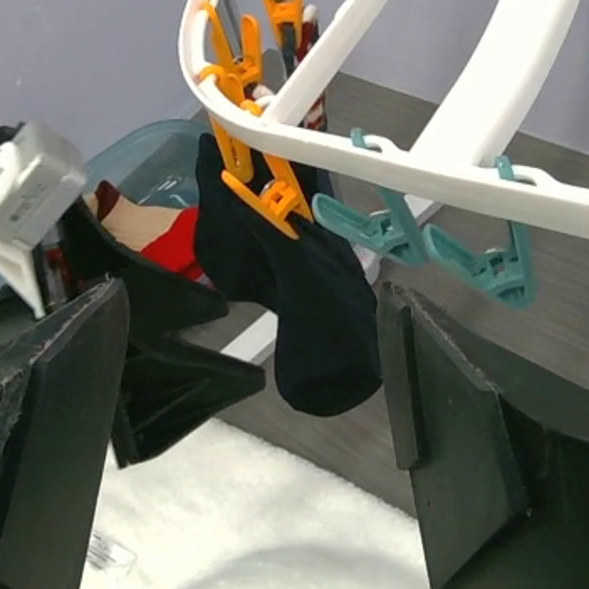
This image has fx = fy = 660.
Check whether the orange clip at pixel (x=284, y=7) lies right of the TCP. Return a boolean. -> true
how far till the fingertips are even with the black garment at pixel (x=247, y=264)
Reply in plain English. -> The gripper's remaining advance to be level with the black garment at pixel (x=247, y=264) is 15.2 centimeters.
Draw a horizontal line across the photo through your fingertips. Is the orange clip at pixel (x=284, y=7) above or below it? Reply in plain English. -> In the photo, the orange clip at pixel (x=284, y=7) is above the fingertips.
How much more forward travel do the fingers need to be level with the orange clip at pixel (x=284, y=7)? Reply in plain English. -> The forward offset of the orange clip at pixel (x=284, y=7) from the gripper's fingertips along the approach axis is 26.9 centimeters.
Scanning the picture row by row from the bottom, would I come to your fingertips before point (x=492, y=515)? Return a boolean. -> False.
